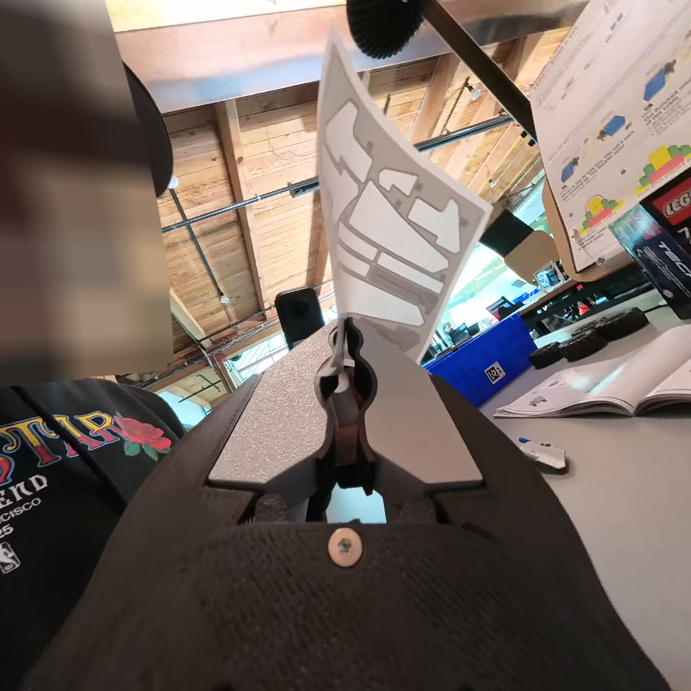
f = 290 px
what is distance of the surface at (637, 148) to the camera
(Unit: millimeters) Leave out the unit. 402
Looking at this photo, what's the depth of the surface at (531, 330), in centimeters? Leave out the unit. 258.5
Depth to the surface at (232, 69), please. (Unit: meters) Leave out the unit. 1.620
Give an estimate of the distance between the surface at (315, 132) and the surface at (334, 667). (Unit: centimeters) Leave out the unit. 379.7
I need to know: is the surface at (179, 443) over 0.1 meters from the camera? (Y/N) N
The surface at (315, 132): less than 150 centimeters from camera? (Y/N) N
